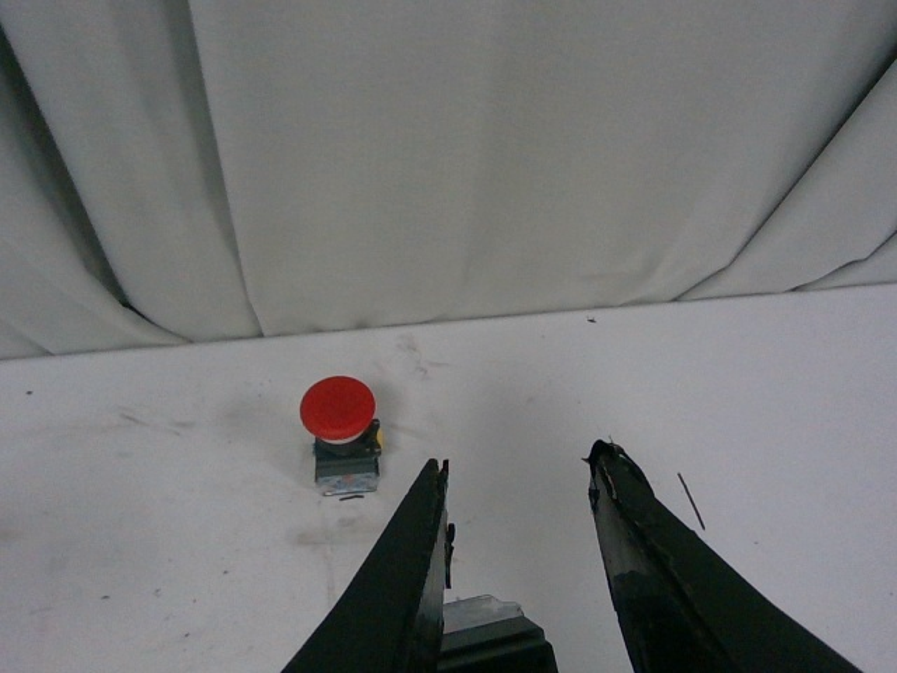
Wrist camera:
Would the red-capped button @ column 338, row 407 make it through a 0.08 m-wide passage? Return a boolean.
true
